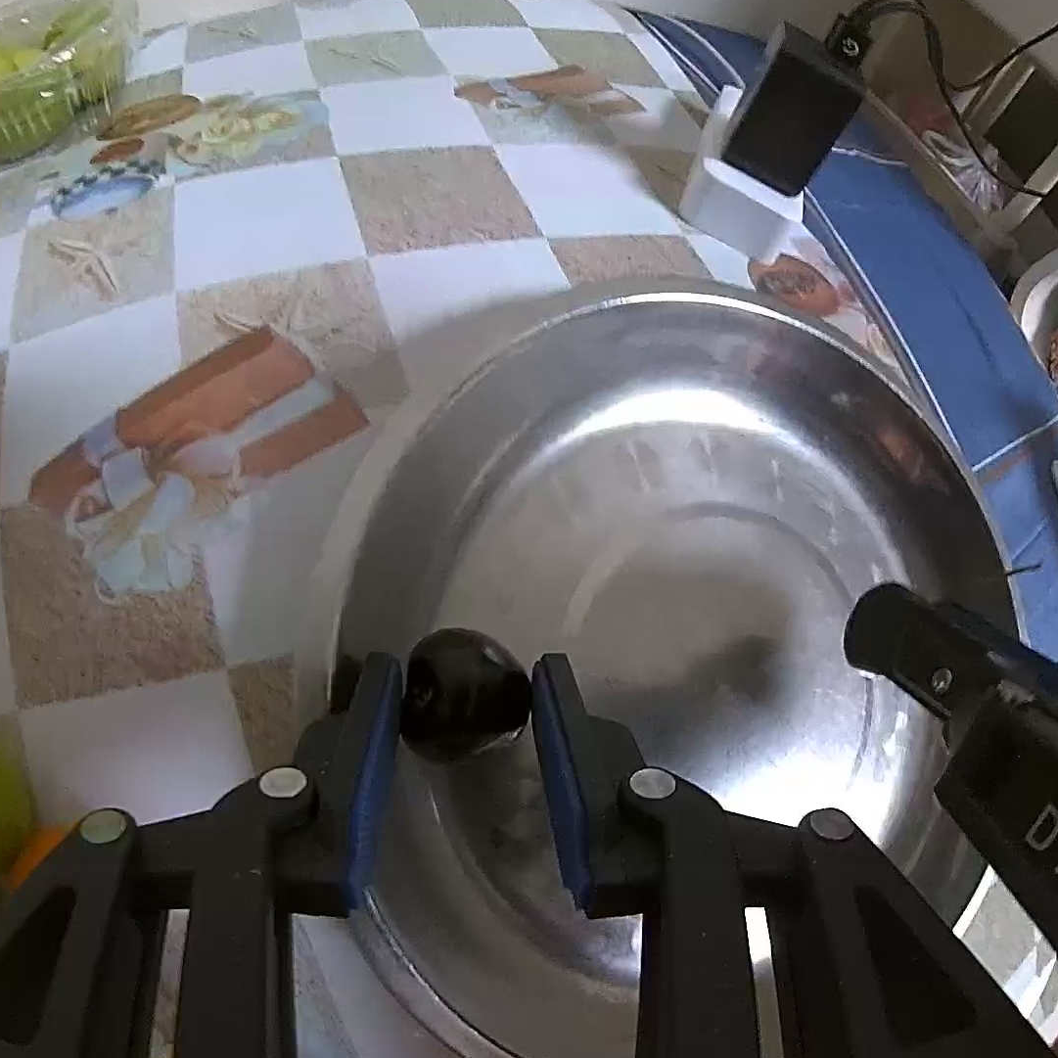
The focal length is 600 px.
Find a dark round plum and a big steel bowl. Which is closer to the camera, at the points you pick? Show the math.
Dark round plum: pixel (467, 692), depth: about 11.6 cm
Big steel bowl: pixel (645, 450), depth: about 17.8 cm
Comparison: 11.6 < 17.8
Closer to the camera: dark round plum
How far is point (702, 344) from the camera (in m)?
0.172
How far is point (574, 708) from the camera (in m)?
0.101
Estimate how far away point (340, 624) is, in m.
0.128
